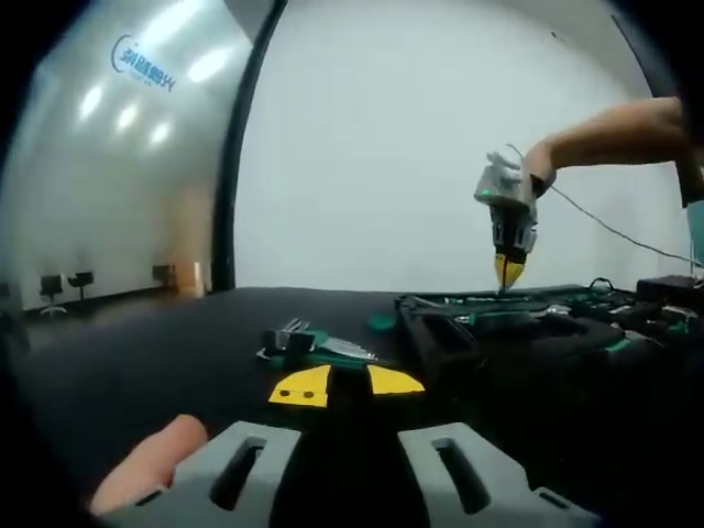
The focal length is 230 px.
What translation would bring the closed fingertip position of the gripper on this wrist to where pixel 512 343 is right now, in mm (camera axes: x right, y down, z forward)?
(122, 11, 18)

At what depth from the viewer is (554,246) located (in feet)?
1.892

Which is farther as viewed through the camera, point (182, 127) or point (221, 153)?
point (221, 153)

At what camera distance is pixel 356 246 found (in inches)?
24.97

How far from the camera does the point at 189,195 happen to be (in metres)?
0.493

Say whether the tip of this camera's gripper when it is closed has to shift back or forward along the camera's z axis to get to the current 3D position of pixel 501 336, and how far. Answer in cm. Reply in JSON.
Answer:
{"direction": "forward", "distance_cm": 4.7}

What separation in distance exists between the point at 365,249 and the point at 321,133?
14.83 inches

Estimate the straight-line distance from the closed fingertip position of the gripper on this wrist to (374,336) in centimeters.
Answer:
16.9

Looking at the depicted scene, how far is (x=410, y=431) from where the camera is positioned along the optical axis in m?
0.060

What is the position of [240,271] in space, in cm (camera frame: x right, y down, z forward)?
(-36.4, 2.3, 66.7)

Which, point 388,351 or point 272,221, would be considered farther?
point 272,221

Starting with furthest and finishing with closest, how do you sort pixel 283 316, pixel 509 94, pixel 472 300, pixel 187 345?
pixel 509 94 → pixel 283 316 → pixel 472 300 → pixel 187 345

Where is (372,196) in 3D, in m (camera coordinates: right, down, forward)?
(0.043, -0.185, 0.622)

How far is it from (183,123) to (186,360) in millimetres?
588

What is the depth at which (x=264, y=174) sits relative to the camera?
0.643 metres

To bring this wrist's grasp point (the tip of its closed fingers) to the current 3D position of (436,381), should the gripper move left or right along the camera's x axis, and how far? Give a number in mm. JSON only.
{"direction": "right", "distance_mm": 45}

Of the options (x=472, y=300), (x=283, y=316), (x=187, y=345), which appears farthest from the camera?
(x=283, y=316)

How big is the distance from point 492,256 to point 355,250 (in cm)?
40.2

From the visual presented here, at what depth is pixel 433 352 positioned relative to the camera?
0.143 m

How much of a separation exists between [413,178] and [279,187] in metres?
0.387

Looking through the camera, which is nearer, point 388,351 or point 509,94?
point 388,351

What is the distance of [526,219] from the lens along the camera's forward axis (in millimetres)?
259

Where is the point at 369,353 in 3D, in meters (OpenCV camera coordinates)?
(0.013, 0.093, 0.229)

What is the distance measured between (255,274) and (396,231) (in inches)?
17.07

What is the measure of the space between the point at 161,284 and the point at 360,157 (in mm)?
628

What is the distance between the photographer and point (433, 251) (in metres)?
0.618

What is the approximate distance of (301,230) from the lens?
644 millimetres
